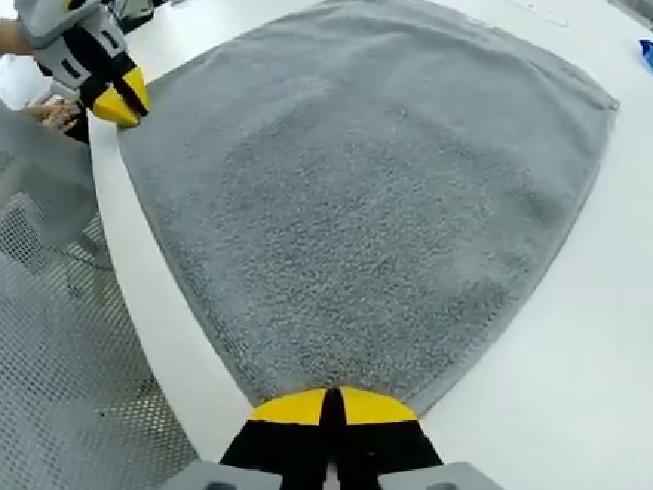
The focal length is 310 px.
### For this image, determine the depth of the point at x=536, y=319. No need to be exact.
About 0.12 metres.

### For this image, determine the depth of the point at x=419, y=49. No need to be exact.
About 0.23 metres.

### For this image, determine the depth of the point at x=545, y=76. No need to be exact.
About 0.20 metres.

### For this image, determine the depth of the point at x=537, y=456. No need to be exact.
About 0.09 metres.

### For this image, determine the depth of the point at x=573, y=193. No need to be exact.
About 0.14 metres.

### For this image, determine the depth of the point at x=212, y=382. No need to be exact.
About 0.13 metres.

